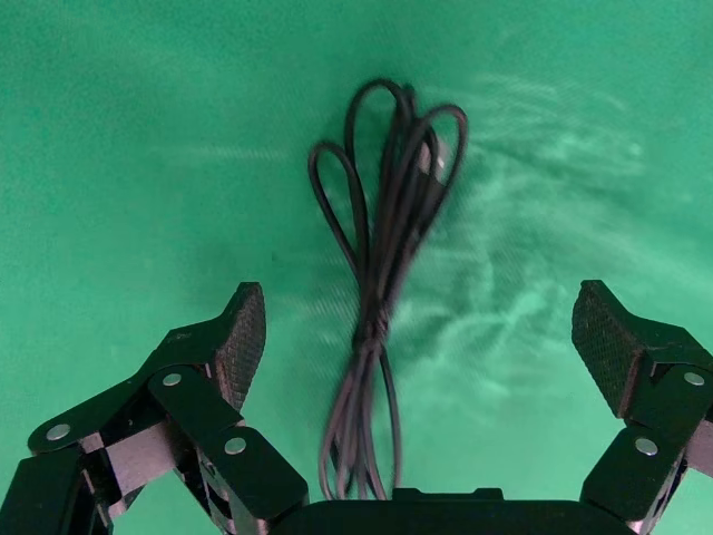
### Estimate the distance from the camera to the surface at (137, 172). Use m. Leave out the unit.
0.148

### How much is the distance from the surface at (338, 431) to the surface at (118, 217)? Use m. Leave out the unit.
0.101

### For the log: distance between the surface at (343, 104) and the surface at (128, 117)? Use m. Leave out the unit.
0.062

### Which has the larger depth value, the surface at (343, 104) or the surface at (338, 431)?
surface at (338, 431)

### What distance is the surface at (128, 117) from the camera at? Use m. Leave out the unit.
0.144

